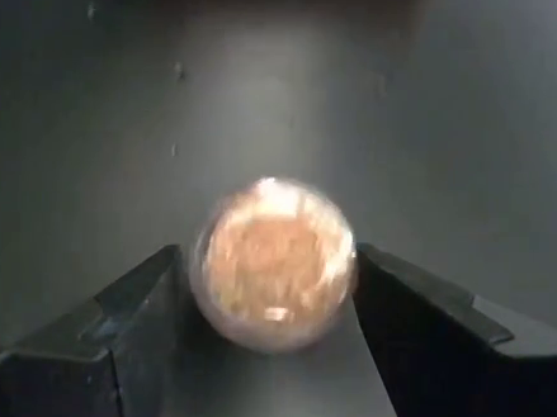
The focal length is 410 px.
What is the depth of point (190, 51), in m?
0.162
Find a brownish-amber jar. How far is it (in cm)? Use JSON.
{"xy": [273, 263], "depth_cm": 9.9}
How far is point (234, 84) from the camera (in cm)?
15.9
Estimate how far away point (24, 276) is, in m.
0.144
